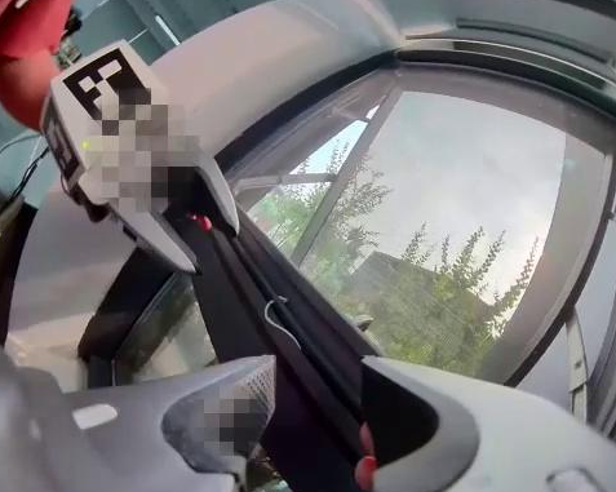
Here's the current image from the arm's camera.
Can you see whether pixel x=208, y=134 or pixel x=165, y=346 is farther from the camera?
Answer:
pixel x=165, y=346
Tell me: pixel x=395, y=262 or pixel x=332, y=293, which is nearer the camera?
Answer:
pixel x=395, y=262
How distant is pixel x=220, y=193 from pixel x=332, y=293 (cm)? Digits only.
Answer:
46.1
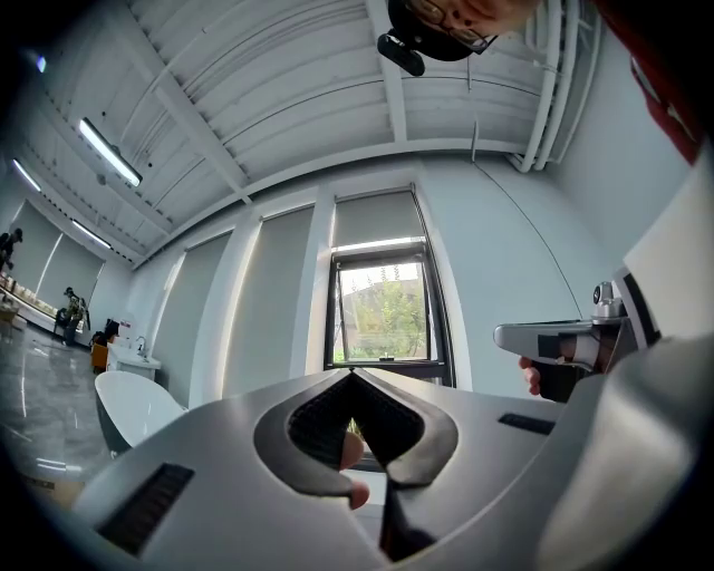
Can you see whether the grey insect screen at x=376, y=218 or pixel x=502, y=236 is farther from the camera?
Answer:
grey insect screen at x=376, y=218
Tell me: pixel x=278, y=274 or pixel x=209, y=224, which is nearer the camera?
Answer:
pixel x=278, y=274
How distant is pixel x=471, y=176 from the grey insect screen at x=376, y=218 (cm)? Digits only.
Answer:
87.2
